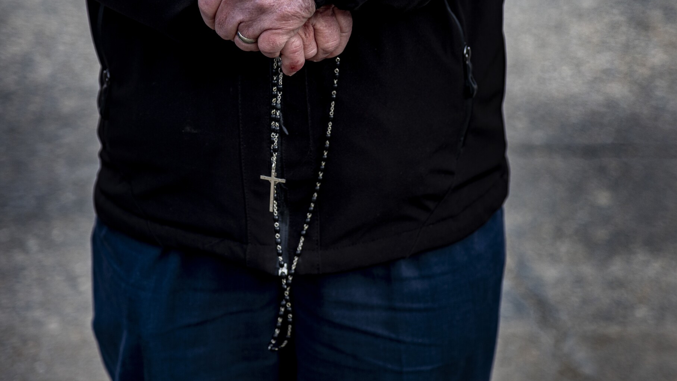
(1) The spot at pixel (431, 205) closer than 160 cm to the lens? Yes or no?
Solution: Yes
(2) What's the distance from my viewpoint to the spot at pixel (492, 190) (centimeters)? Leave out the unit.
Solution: 123.6
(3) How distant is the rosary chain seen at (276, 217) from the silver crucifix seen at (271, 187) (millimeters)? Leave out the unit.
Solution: 37
